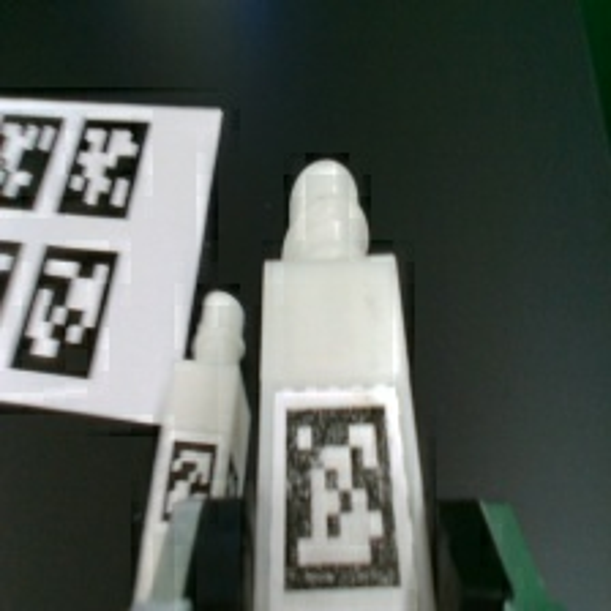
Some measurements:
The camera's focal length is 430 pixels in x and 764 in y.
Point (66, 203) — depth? about 27.7 centimetres
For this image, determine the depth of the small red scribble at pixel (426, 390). I don't see any small red scribble in this image.
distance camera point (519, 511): about 20.4 centimetres
